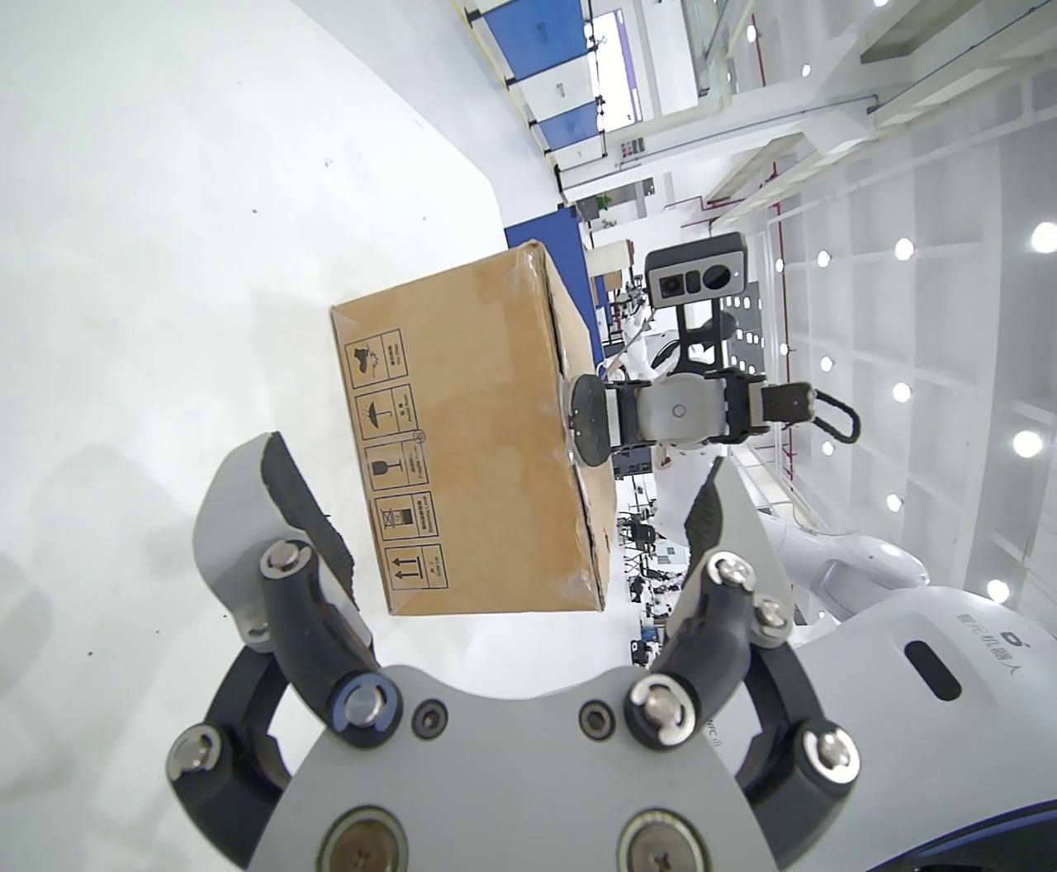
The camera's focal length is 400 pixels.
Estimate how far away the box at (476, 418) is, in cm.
26.9
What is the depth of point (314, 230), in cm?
28.4
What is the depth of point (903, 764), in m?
0.309
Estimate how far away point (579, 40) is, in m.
4.038
